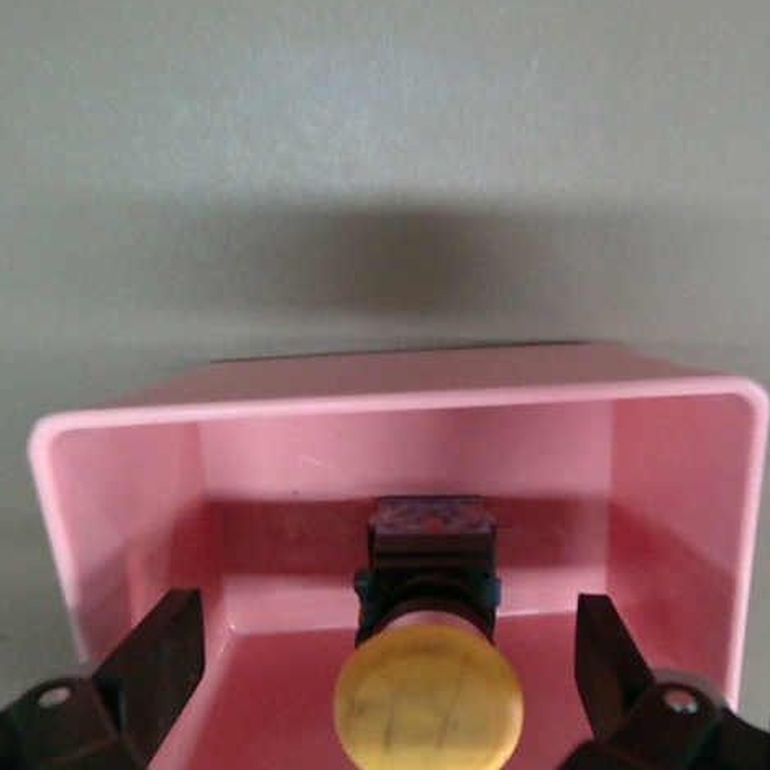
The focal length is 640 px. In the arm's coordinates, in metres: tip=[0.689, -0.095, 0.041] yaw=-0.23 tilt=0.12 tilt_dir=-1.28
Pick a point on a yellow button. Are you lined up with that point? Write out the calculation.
Yellow button: at (429, 680)
Going straight down, the gripper lands at: (395, 609)
Gap right in the picture ≈ 0.006 m
Gap up in the picture ≈ 0.010 m, ignoring height (the point only appears below the landing spot because of the viewpoint)
Picture right, in the arm's axes = (cos(yaw), sin(yaw)) = (cos(-0.23), sin(-0.23)) = (0.974, -0.228)
Picture up, in the arm's axes = (-sin(yaw), cos(yaw)) = (0.228, 0.974)
Move = gap right * picture right + gap up * picture up = 0.006 * (0.974, -0.228) + 0.010 * (0.228, 0.974) = (0.008, 0.008) m
New position = tip + move = (0.689, -0.095) + (0.008, 0.008) = (0.697, -0.087) m
Distance to move = sqrt(0.008^2 + 0.008^2) = 0.011 m
Lined up (within 0.02 m)? 0.011 < 0.02, so yes
